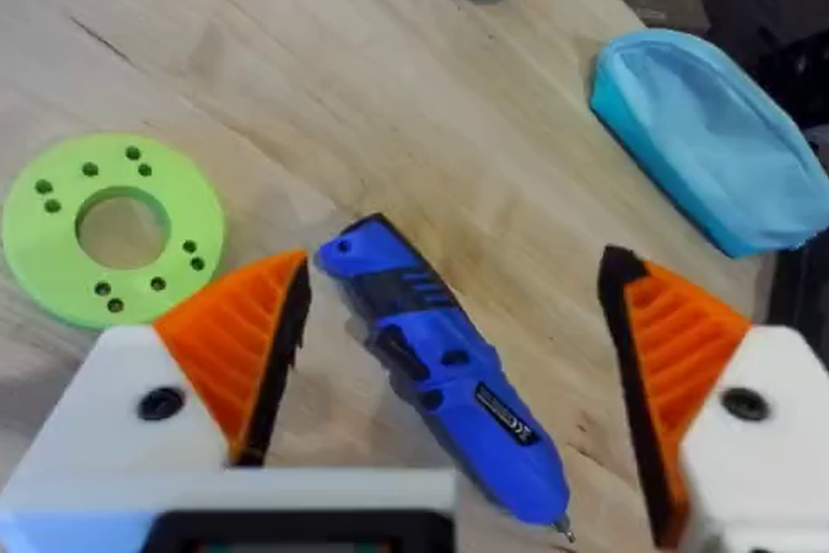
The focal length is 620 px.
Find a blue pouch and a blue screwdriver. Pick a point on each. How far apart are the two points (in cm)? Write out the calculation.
Blue pouch: at (698, 123), depth ~ 46.2 cm
Blue screwdriver: at (432, 344), depth ~ 32.1 cm
Gap across the image ~ 24.3 cm
Depth gap = 46.2 - 32.1 = 14.1 cm
Total distance = sqrt(gap across the image**2 + depth gap**2) = sqrt(24.3**2 + 14.1**2) = 28.1 cm
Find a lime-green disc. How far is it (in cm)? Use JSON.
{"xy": [95, 167], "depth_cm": 26.9}
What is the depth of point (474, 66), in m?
0.42
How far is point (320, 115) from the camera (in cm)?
35.3
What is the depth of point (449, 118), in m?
0.40
